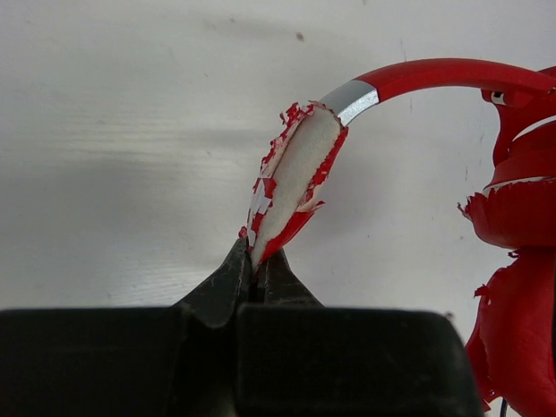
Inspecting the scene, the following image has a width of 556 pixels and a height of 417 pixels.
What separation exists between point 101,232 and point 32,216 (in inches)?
1.59

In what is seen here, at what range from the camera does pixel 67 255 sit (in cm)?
22.4

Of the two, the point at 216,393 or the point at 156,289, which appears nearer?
the point at 216,393

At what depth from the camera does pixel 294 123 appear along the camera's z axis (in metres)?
0.113

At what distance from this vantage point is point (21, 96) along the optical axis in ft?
0.675

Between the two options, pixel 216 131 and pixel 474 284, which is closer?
pixel 216 131

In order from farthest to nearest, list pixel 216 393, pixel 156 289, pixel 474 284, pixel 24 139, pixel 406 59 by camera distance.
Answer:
pixel 474 284 → pixel 406 59 → pixel 156 289 → pixel 24 139 → pixel 216 393

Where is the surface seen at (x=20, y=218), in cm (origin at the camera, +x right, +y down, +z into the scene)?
(-15.8, 0.6, 21.1)

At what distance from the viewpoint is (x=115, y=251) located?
236mm

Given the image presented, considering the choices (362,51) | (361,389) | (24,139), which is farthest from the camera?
(362,51)

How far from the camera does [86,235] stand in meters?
0.228

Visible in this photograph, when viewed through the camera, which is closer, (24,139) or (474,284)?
(24,139)

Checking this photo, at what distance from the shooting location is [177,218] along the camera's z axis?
0.827 feet

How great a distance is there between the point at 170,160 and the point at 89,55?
0.266 ft

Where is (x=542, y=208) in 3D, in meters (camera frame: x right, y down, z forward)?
(0.095, 0.000, 0.126)

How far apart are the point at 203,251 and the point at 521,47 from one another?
41.5 centimetres

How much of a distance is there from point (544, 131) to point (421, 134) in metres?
0.217

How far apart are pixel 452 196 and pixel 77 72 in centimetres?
35.3

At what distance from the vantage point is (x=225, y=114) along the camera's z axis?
259 millimetres

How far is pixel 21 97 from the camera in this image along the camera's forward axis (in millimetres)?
206

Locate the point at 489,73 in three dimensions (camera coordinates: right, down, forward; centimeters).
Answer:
(7.0, -4.5, 11.6)

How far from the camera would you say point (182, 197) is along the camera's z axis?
0.252 meters

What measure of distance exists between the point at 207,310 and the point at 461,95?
378 millimetres
